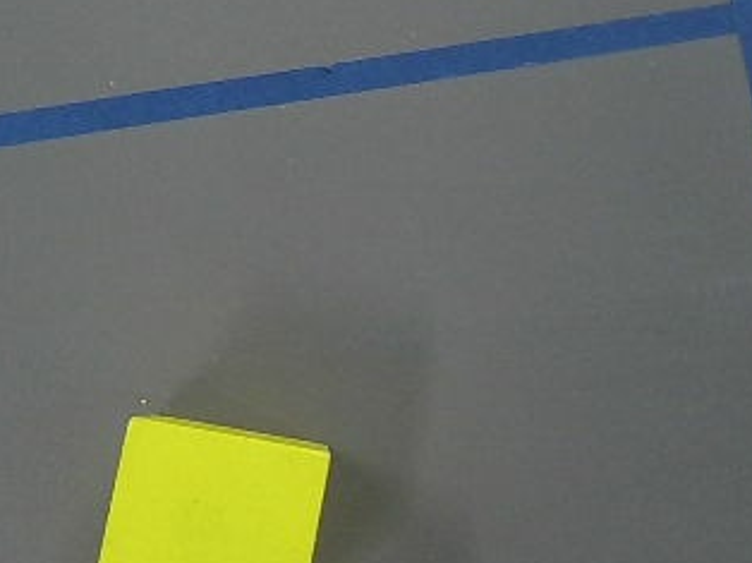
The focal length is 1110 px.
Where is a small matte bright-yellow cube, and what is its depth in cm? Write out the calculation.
Position in the image: (214, 504)
Edge pixels: (108, 516), (313, 552)
Size in the image = sqrt((313 - 108)^2 + (552 - 516)^2) = 208 px
Actual size ≈ 5.1 cm
Distance from the camera = focal length * actual size / size in the image = 1110 * 5.1 / 208 = 27.2 cm
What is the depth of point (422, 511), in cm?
32.1
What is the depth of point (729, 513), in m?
0.33
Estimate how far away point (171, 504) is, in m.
0.27
